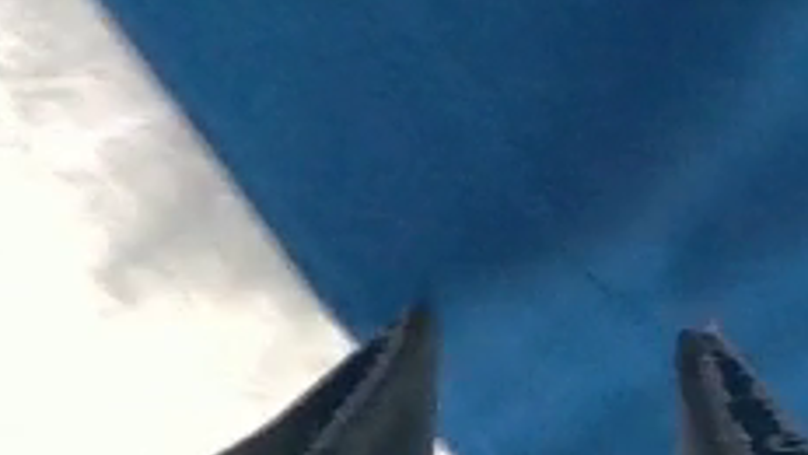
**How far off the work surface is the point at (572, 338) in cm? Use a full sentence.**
The point at (572, 338) is 0.0 cm above the work surface.

